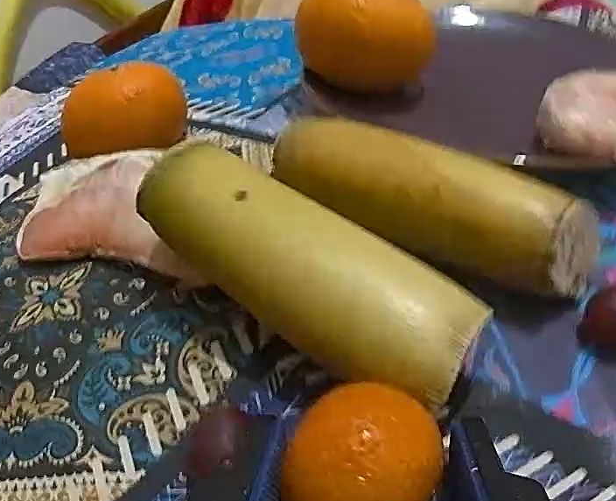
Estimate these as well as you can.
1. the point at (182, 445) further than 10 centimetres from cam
yes
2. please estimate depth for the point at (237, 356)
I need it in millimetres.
157
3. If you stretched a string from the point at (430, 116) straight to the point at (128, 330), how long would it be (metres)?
0.159
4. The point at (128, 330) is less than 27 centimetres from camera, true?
yes
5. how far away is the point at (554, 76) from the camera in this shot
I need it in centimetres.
26.2
